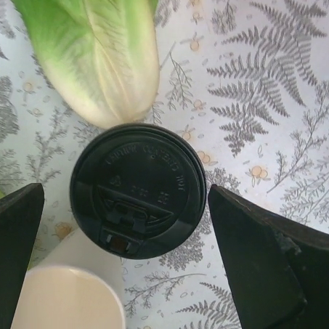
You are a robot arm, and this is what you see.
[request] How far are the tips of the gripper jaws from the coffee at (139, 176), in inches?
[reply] 1.1 inches
